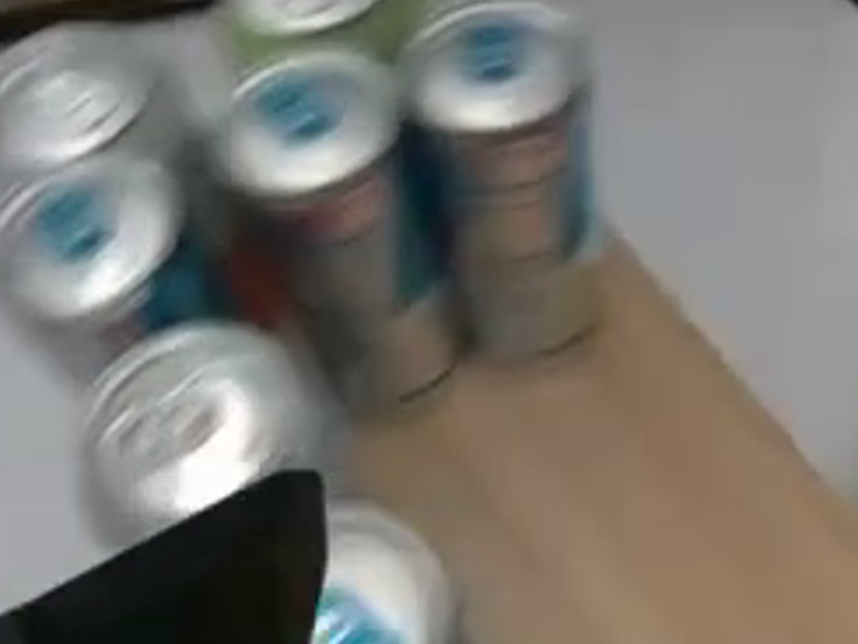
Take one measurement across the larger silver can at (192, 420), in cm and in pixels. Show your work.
Actual span ≈ 5.5 cm
Edges: (82, 460), (303, 381)
Span in pixels = sqrt((303 - 82)^2 + (460 - 381)^2) = 235 px
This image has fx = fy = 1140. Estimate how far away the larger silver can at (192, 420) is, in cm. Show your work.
Distance from the camera = focal length * actual span / span in pixels = 1140 * 5.5 / 235 = 26.7 cm
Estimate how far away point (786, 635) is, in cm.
36.1
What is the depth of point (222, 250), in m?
0.332
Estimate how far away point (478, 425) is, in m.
0.405
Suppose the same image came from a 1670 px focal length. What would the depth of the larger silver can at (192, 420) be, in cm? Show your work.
Distance from the camera = focal length * actual span / span in pixels = 1670 * 5.5 / 235 = 39.1 cm
